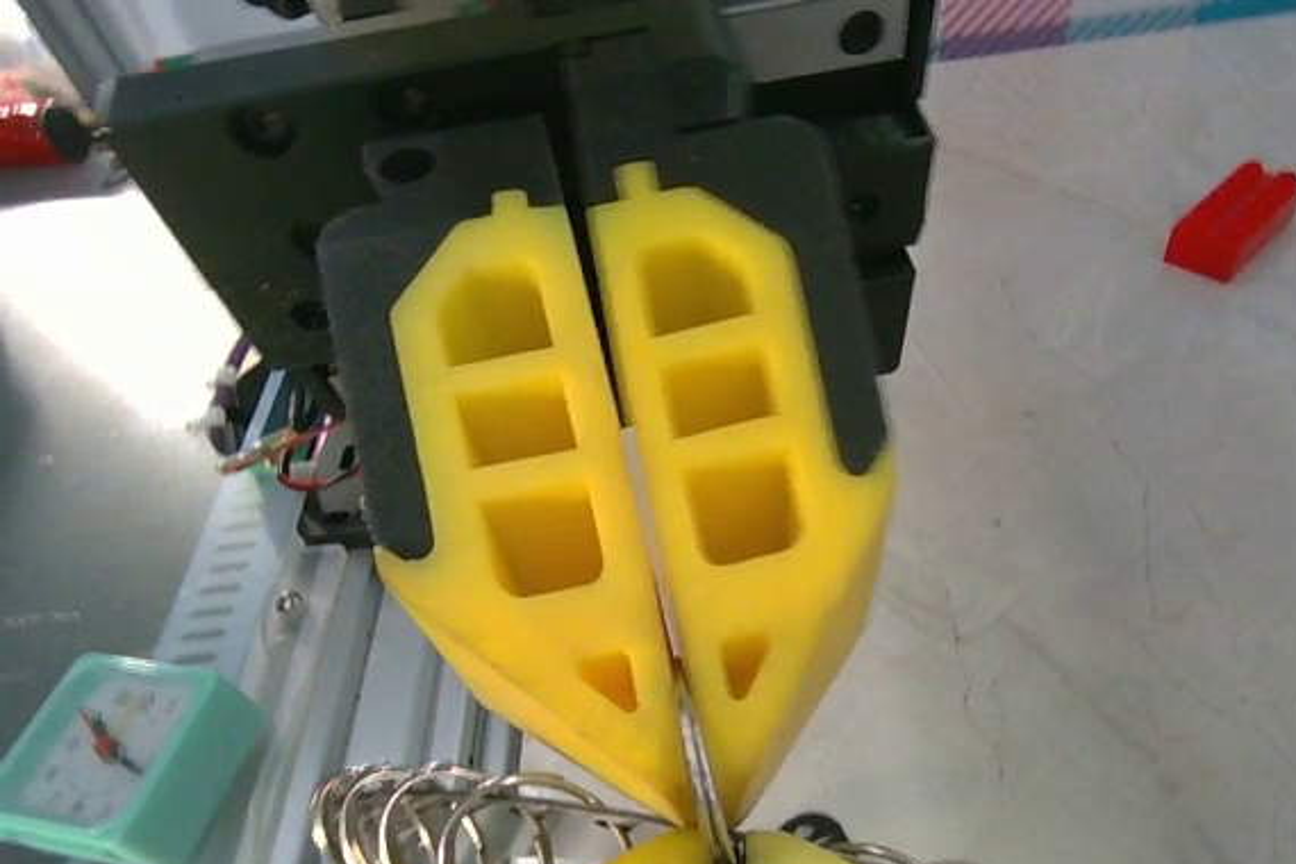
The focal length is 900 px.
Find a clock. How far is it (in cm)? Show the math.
Pixel: (119, 774)
Edge pixels: (106, 862), (151, 662)
Apparent size = √((151 - 106)² + (862 - 662)²) = 205 px
Actual size ≈ 6.5 cm
Depth = focal length · actual size / apparent size = 900 · 6.5 / 205 = 28.5 cm
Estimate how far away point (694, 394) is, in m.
0.093
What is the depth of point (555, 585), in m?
0.096
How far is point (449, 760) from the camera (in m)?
0.300
